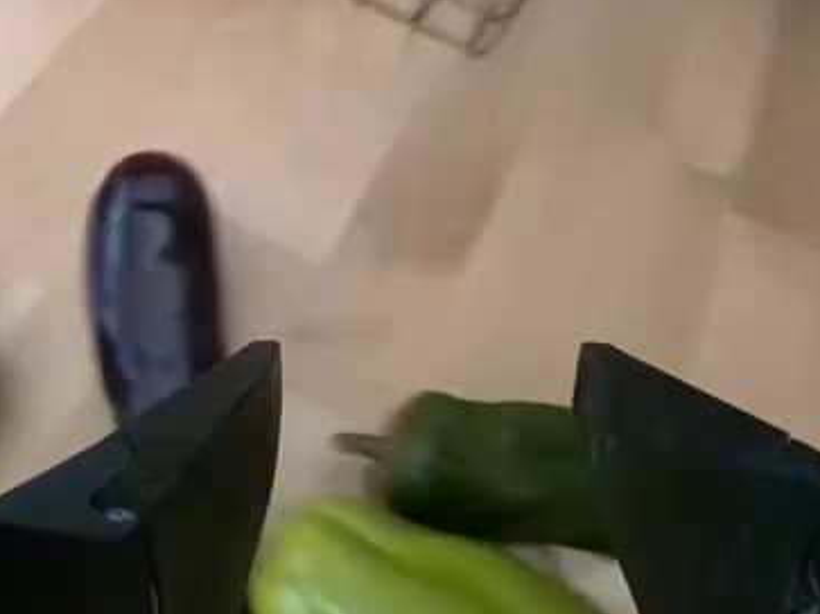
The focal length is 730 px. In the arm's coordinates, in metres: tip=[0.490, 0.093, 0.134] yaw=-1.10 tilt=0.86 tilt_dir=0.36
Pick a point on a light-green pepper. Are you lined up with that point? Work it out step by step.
Light-green pepper: at (391, 594)
Going straight down, the gripper lands at: (351, 508)
Offset right in the image ~ 0.010 m
Offset up in the image ~ -0.022 m
Image right, in the arm's axes = (cos(yaw), sin(yaw)) = (cos(-1.10), sin(-1.10)) = (0.454, -0.891)
Image up, in the arm's axes = (-sin(yaw), cos(yaw)) = (0.891, 0.454)
Move = offset right * image right + offset up * image up = 0.010 * (0.454, -0.891) + (-0.022) * (0.891, 0.454) = (-0.015, -0.019) m
New position = tip + move = (0.490, 0.093) + (-0.015, -0.019) = (0.475, 0.074) m
Length of the move = sqrt((-0.015)**2 + (-0.019)**2) = 0.024 m
Lined up (within 0.02 m)? 0.024 >= 0.02, so no
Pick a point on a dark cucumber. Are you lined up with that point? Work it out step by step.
Dark cucumber: at (489, 466)
Going straight down, the gripper lands at: (351, 508)
Offset right in the image ~ 0.042 m
Offset up in the image ~ 0.014 m
Image right, in the arm's axes = (cos(yaw), sin(yaw)) = (cos(-1.10), sin(-1.10)) = (0.454, -0.891)
Image up, in the arm's axes = (-sin(yaw), cos(yaw)) = (0.891, 0.454)
Move = offset right * image right + offset up * image up = 0.042 * (0.454, -0.891) + 0.014 * (0.891, 0.454) = (0.032, -0.031) m
New position = tip + move = (0.490, 0.093) + (0.032, -0.031) = (0.522, 0.062) m
Length of the move = sqrt(0.032**2 + (-0.031)**2) = 0.045 m
Lined up (within 0.02 m)? 0.045 >= 0.02, so no
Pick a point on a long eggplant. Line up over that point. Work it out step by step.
Long eggplant: at (152, 272)
Going straight down, the gripper lands at: (351, 508)
Offset right in the image ~ -0.063 m
Offset up in the image ~ 0.069 m
Image right, in the arm's axes = (cos(yaw), sin(yaw)) = (cos(-1.10), sin(-1.10)) = (0.454, -0.891)
Image up, in the arm's axes = (-sin(yaw), cos(yaw)) = (0.891, 0.454)
Move = offset right * image right + offset up * image up = -0.063 * (0.454, -0.891) + 0.069 * (0.891, 0.454) = (0.033, 0.087) m
New position = tip + move = (0.490, 0.093) + (0.033, 0.087) = (0.523, 0.180) m
Length of the move = sqrt(0.033**2 + 0.087**2) = 0.093 m
Already lined up (within 0.02 m)? 0.093 >= 0.02, so no
